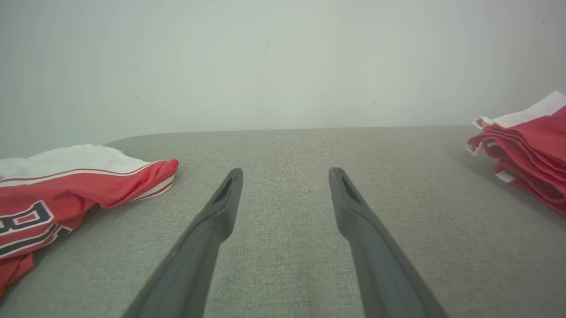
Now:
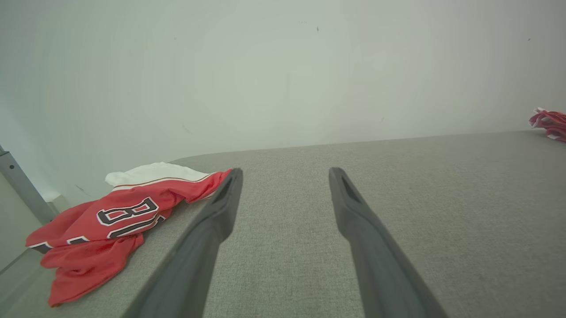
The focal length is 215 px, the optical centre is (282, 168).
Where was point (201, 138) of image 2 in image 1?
[159, 113]
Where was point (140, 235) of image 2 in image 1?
[30, 256]
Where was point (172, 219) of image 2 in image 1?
[83, 230]
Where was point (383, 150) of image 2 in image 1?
[378, 141]
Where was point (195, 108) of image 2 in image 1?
[150, 75]
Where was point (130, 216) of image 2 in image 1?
[8, 231]
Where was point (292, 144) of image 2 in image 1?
[270, 126]
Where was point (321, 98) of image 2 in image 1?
[306, 72]
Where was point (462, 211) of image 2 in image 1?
[482, 233]
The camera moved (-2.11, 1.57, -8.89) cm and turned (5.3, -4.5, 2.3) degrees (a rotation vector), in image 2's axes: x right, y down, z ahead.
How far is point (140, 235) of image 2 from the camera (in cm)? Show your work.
Match in image 1: (30, 256)
Lens distortion: too large to triangulate
Depth: about 26.6 cm
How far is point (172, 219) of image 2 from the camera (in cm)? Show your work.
Match in image 1: (83, 230)
Lens distortion: too large to triangulate
Depth: about 29.9 cm
